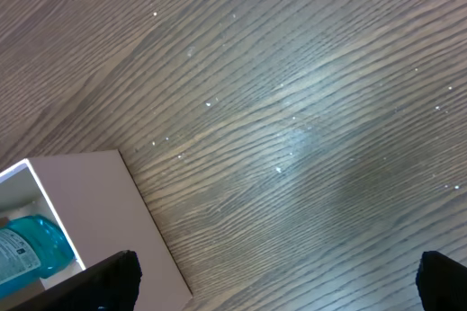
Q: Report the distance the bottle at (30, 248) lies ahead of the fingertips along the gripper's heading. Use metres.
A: Around 0.170 m.
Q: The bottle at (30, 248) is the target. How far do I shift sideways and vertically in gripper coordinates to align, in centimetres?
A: 26.5 cm to the left, 14.5 cm down.
